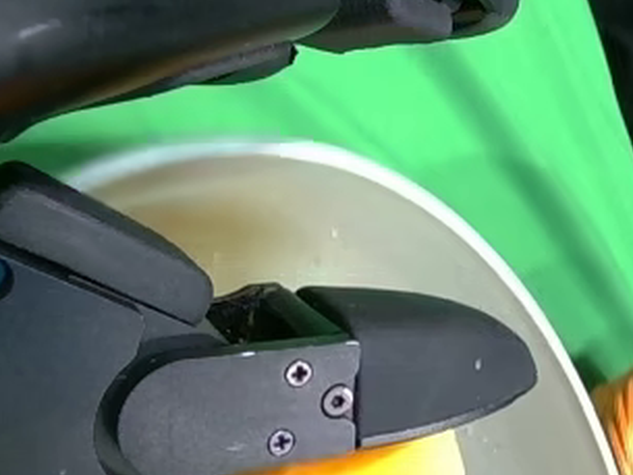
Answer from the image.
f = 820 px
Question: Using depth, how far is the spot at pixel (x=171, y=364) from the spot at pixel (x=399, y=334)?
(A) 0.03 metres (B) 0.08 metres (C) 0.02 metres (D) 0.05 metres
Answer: A

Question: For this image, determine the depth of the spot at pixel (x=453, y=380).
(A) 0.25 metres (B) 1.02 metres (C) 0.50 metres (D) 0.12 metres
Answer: D

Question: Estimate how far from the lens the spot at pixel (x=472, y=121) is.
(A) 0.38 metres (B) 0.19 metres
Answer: A

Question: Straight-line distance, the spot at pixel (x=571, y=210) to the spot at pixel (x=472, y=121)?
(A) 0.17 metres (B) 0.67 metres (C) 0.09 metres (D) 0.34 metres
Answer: C

